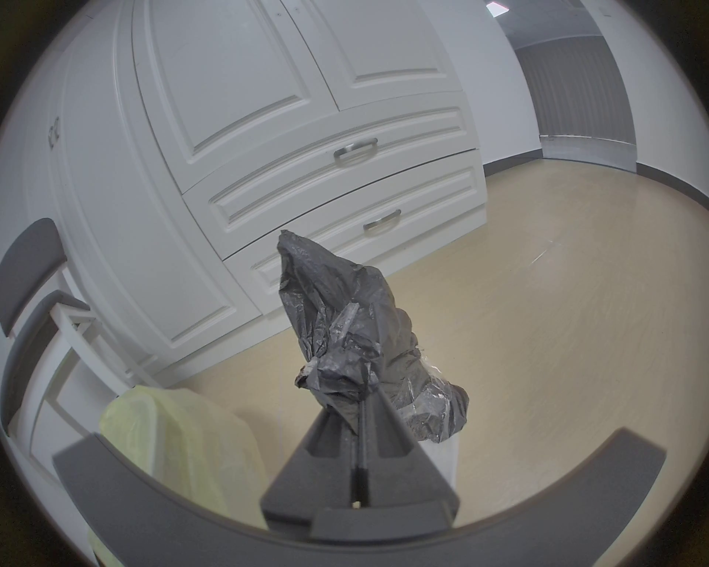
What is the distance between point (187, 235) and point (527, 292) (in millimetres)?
763

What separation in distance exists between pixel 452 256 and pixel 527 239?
244mm

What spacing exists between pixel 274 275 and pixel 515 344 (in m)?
0.525

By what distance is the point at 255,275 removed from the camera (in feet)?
1.457

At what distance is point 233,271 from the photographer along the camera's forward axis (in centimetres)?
42.2

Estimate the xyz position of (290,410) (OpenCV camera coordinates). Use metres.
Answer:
(-0.124, 0.246, 0.320)

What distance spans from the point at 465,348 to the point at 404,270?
1.010 feet

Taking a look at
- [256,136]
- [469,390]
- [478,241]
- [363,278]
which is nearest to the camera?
[363,278]

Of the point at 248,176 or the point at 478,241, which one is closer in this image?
the point at 248,176

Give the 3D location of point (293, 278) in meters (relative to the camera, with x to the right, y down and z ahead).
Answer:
(-0.030, -0.003, 0.092)

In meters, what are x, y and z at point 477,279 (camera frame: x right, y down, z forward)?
(0.293, -0.009, 0.407)

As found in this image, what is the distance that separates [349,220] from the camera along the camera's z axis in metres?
0.453

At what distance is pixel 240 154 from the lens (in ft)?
1.045

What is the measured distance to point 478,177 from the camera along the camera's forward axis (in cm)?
49.7

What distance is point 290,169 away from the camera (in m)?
0.365

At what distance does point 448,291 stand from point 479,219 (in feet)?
1.177

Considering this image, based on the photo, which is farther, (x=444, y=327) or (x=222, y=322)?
(x=222, y=322)

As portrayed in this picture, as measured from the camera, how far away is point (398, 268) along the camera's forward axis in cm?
56.4

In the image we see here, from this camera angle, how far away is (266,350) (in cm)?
50.3

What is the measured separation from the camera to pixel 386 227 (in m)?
0.487

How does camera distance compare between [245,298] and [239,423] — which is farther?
[245,298]

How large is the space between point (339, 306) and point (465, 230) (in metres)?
0.647

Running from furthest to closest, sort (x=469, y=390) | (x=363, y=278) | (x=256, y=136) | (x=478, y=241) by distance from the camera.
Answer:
(x=478, y=241) > (x=256, y=136) > (x=469, y=390) > (x=363, y=278)
